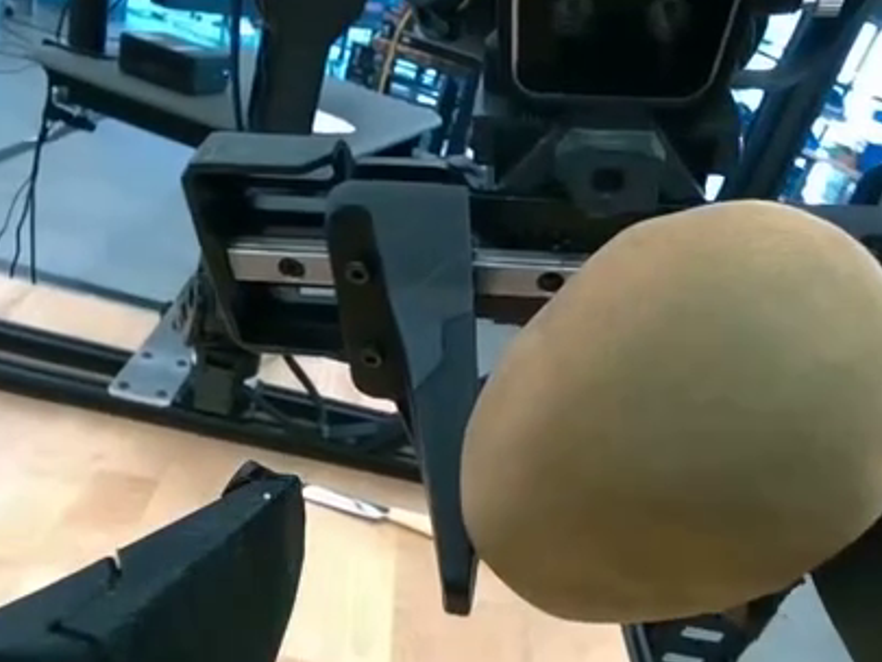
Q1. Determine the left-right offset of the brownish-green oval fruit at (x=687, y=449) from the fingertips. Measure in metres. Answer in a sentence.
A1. The lateral offset of the brownish-green oval fruit at (x=687, y=449) from the gripper fingertips is 0.011 metres to the right.

